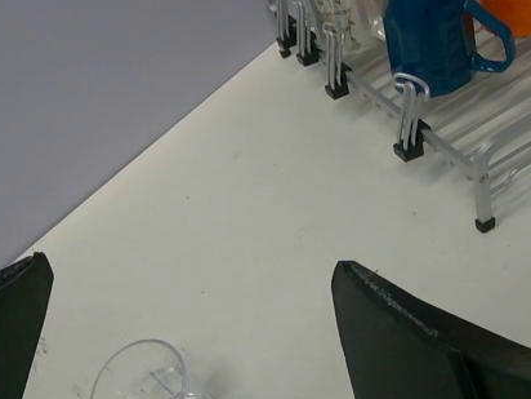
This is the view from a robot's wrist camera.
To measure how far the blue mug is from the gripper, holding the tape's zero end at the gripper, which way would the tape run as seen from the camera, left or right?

right

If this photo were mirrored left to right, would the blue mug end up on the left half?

yes

